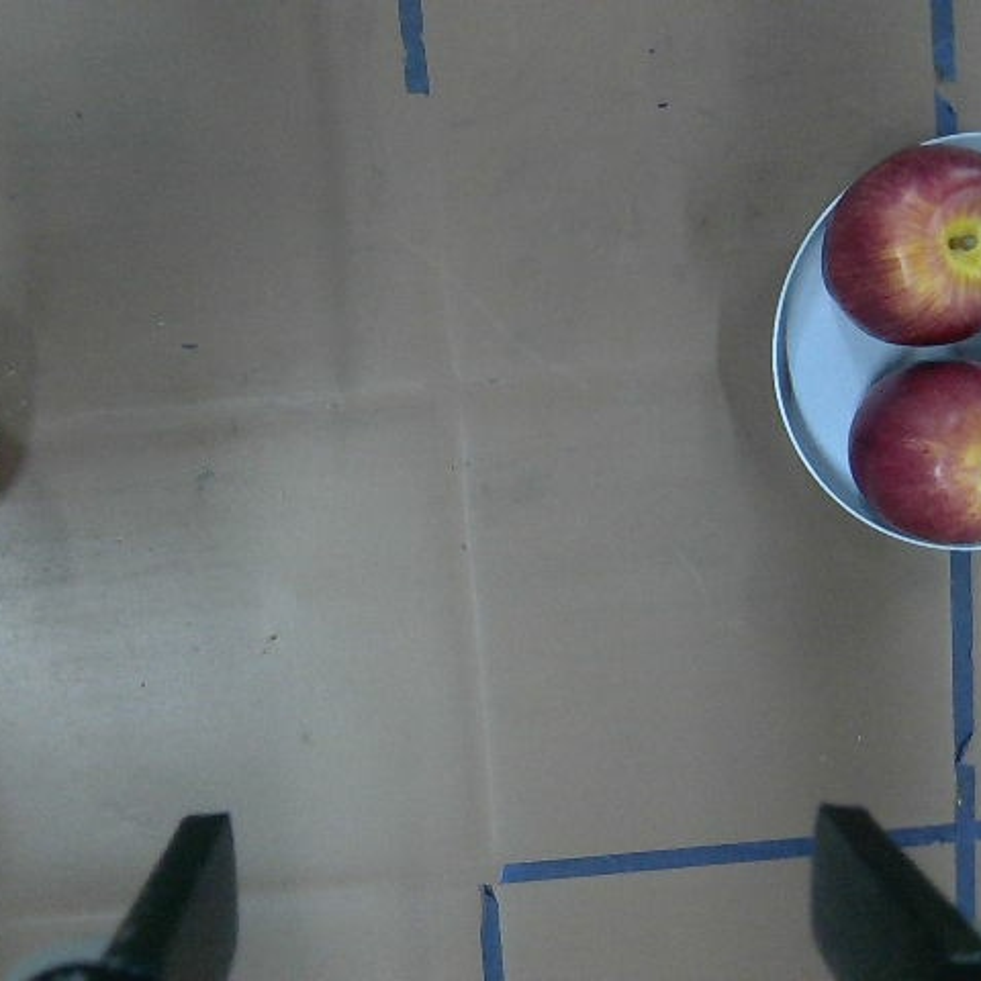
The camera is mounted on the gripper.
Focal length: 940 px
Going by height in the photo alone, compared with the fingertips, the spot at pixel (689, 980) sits lower.
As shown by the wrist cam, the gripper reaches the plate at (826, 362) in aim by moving up.
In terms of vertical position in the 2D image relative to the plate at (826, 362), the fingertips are further down.
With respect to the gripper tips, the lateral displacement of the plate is 16.0 centimetres right.
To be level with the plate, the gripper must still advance 28.0 centimetres.
